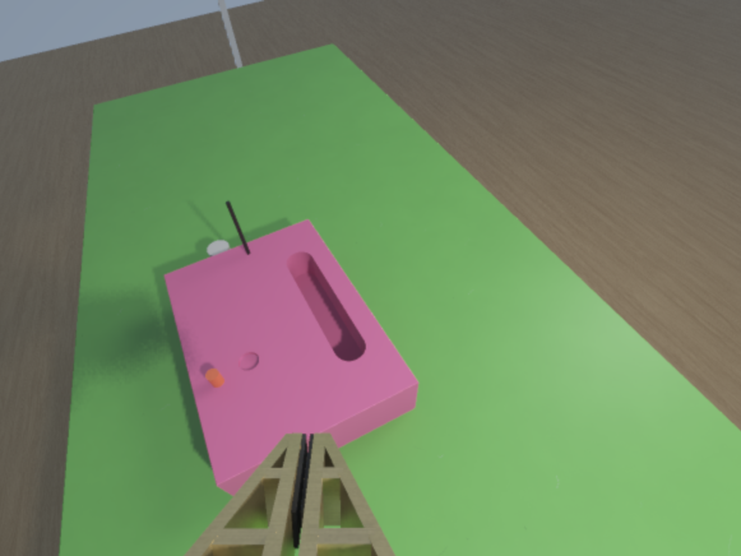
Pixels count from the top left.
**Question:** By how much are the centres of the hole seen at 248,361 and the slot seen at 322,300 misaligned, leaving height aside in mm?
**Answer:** 83 millimetres

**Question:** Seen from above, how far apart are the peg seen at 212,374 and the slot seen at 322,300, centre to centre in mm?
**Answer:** 111 millimetres

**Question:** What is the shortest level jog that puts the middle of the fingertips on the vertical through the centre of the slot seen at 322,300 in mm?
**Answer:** 179 millimetres

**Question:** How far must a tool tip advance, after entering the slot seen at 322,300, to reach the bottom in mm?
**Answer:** 32 millimetres

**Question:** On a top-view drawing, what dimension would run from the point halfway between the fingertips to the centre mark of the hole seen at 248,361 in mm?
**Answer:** 145 millimetres

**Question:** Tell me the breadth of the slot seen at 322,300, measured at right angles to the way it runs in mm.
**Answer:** 27 millimetres

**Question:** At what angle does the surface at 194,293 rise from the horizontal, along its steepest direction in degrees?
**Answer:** 0 degrees

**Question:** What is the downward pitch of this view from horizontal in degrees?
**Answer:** 49 degrees

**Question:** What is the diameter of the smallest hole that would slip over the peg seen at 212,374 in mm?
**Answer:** 10 millimetres

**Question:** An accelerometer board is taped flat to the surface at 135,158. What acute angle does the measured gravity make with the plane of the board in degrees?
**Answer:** 90 degrees

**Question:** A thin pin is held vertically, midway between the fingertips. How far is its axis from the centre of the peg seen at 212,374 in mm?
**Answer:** 146 millimetres

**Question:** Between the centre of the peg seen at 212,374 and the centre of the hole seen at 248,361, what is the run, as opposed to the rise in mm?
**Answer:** 28 millimetres

